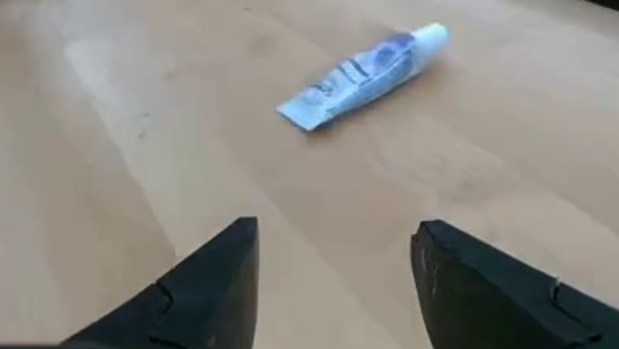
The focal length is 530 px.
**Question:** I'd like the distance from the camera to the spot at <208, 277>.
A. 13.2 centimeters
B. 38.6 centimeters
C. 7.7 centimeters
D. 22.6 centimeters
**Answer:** C

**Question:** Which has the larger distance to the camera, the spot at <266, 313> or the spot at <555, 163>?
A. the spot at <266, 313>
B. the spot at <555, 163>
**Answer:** B

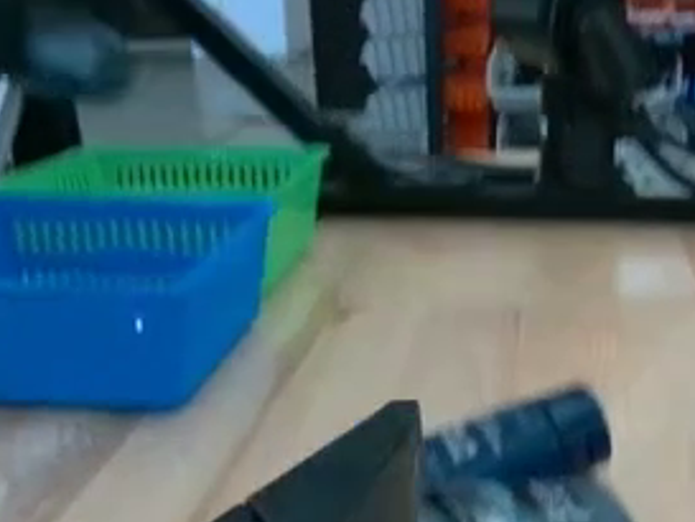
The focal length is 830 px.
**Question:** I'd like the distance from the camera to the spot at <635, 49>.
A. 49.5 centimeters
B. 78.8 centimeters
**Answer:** A

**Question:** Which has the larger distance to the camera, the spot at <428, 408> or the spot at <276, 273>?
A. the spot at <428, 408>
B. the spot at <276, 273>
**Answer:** B

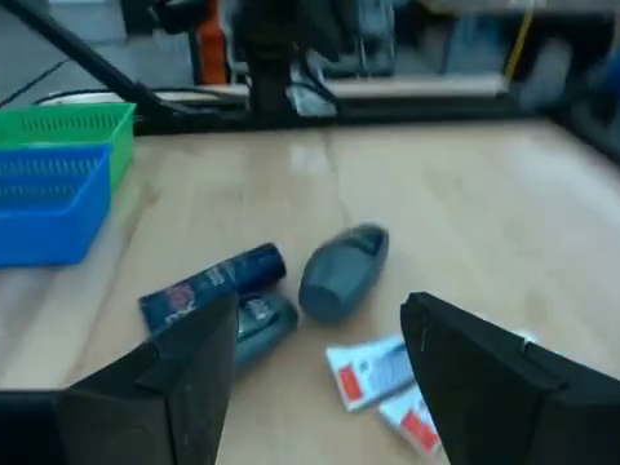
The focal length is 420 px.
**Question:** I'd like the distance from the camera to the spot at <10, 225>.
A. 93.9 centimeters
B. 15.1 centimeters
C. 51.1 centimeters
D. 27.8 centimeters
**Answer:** D

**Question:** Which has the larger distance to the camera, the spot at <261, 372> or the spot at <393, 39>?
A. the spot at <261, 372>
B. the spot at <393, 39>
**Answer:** B

